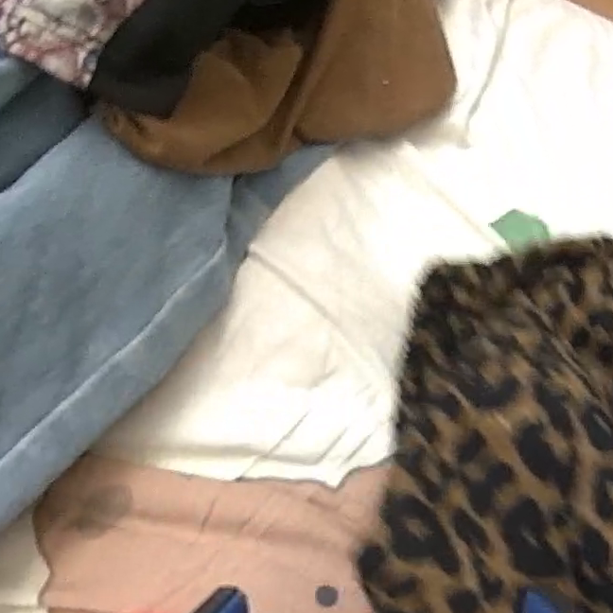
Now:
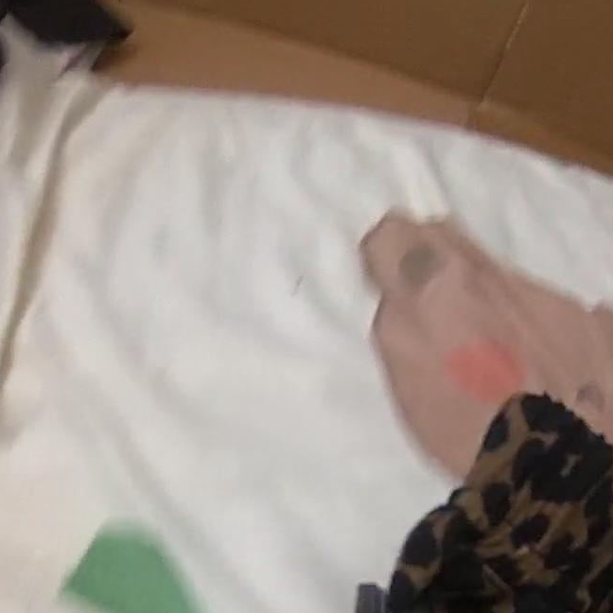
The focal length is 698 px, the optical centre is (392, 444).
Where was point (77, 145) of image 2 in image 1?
[515, 10]
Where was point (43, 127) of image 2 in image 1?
out of view
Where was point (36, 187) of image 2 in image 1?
[499, 25]
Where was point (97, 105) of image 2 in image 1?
out of view
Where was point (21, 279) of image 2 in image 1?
[485, 70]
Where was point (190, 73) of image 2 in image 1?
out of view
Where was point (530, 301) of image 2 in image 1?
out of view
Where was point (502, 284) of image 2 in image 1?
out of view
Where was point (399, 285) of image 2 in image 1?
out of view
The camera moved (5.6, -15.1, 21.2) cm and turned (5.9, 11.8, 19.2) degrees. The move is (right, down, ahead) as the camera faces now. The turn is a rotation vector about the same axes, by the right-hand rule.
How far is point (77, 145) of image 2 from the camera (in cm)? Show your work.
In image 1: (515, 10)
Lens distortion: too large to triangulate
Estimated depth: about 34.5 cm
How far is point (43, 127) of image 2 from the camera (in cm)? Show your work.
In image 1: out of view, so can't triangulate
Estimated depth: about 32.7 cm
